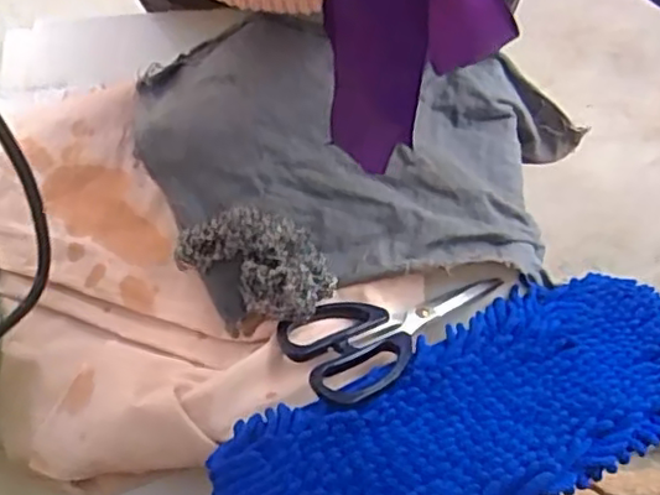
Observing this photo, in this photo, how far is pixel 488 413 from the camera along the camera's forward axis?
50.6 cm

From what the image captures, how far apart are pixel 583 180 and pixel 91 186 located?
0.901m

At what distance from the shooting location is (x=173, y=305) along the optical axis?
23.31 inches

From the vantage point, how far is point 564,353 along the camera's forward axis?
0.552 metres

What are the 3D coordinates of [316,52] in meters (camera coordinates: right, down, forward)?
(-0.010, -0.155, 0.594)

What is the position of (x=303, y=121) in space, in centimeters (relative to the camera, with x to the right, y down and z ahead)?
(-1.9, -9.7, 57.7)

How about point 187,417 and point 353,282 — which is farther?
point 353,282

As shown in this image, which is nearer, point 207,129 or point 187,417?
point 187,417

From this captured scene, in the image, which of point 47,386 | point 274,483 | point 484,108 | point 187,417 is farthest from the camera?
point 484,108

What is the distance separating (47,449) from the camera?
547 mm

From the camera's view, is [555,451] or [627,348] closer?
[555,451]

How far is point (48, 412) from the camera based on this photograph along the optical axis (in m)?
0.559

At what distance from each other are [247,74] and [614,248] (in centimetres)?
82.7

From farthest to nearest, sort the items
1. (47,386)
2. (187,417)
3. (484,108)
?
1. (484,108)
2. (47,386)
3. (187,417)

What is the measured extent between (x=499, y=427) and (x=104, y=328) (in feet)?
1.015

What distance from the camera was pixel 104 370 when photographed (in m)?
0.561

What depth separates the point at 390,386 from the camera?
1.695ft

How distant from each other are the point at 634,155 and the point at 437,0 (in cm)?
109.6

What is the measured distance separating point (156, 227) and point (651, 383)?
40.3cm

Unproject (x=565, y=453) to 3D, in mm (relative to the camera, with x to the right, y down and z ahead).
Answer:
(159, 140, 488)

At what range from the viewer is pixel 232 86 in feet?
1.926

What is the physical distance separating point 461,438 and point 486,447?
1.7 centimetres

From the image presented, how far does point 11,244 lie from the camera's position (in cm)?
62.7
